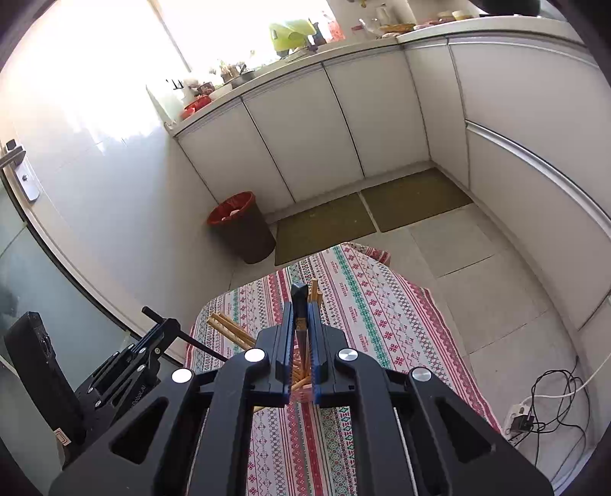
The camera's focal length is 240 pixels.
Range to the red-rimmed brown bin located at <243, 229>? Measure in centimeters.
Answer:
105.8 cm or so.
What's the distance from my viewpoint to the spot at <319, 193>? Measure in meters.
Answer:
Close to 1.257 m.
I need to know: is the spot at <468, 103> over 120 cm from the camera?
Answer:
no
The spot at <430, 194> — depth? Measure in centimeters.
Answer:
Roughly 102.7 cm from the viewpoint.
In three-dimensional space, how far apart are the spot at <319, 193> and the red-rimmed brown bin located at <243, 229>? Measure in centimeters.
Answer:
That's roughly 46.8 cm.
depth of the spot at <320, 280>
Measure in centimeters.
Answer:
About 56.6 cm.
